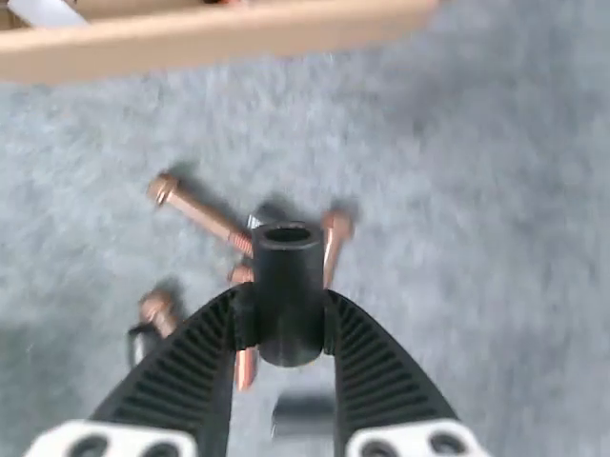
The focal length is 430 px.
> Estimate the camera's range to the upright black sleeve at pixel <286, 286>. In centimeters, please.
Approx. 11.0 centimeters.
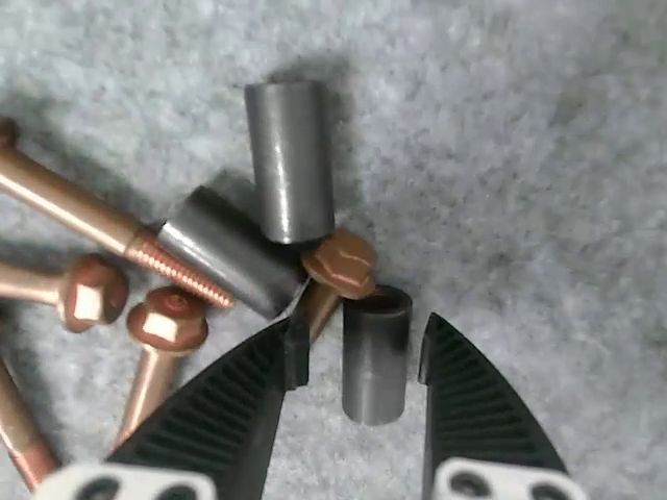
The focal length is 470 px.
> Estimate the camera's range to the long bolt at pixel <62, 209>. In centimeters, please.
Approx. 11.0 centimeters.
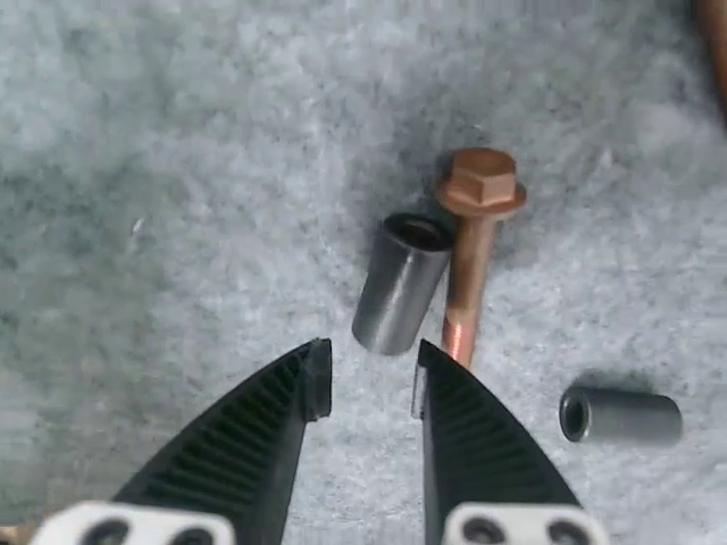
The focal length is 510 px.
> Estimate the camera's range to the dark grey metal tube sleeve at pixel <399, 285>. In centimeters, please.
Approx. 12.5 centimeters.
